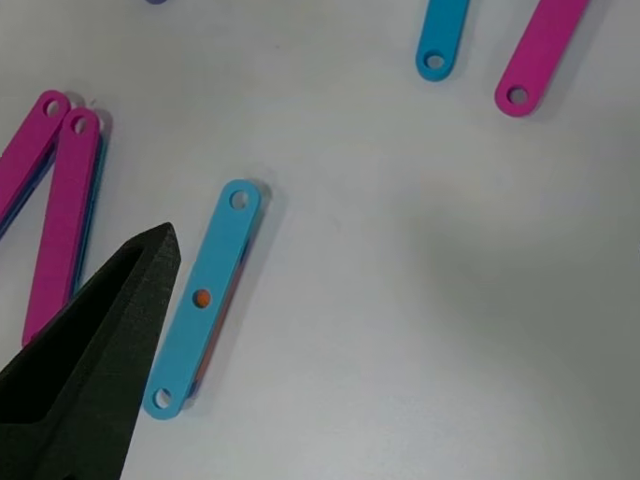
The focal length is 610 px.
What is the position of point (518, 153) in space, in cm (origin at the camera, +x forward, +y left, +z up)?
(27.7, -9.2, 4.0)

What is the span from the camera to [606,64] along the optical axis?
0.897 feet

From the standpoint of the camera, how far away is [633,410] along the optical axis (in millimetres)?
247

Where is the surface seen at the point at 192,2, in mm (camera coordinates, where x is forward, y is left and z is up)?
(333, 67, 126)

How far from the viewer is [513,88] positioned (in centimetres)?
27.3

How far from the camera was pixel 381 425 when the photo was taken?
0.894 ft

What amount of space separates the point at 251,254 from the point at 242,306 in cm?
2.6

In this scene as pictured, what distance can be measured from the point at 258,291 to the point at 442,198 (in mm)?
99

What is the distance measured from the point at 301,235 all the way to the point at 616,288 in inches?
5.75

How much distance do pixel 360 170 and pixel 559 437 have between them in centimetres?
15.1

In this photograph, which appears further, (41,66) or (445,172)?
(41,66)

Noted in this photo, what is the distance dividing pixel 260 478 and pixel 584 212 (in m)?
0.193

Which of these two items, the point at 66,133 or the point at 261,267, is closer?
the point at 261,267

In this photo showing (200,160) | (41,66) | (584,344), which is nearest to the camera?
(584,344)

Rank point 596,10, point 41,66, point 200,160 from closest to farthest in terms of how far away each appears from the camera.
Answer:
point 596,10 < point 200,160 < point 41,66

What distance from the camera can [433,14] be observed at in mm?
290

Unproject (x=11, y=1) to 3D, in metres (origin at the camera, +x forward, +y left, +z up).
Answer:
(0.362, 0.174, 0.135)

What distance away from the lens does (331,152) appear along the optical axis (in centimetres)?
30.0

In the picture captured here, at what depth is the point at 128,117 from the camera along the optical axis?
1.088 ft

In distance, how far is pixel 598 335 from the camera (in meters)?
0.256

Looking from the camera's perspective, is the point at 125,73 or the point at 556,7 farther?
the point at 125,73

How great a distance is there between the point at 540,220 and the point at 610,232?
31mm

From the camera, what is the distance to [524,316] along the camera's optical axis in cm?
26.5
